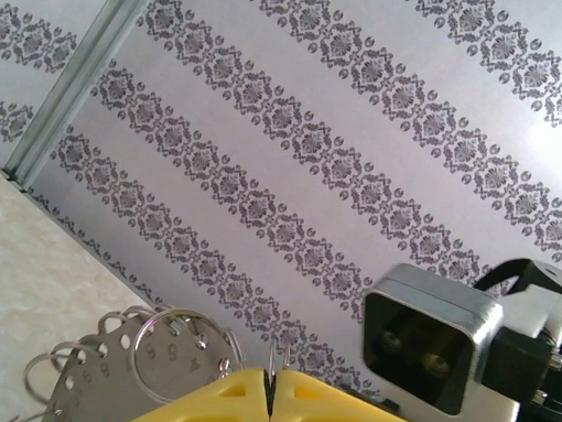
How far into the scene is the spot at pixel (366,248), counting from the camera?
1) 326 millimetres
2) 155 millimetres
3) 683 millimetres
3)
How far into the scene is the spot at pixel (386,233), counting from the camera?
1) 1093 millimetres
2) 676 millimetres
2)
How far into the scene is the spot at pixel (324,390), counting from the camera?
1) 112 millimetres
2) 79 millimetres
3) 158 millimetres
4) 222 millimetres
2)
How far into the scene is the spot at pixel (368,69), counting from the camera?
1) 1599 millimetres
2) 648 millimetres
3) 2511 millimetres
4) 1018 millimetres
2)
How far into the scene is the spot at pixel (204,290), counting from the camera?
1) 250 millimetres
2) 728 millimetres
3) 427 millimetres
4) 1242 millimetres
2)
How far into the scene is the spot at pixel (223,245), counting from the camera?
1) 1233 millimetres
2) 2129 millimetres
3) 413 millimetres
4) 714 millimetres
4)
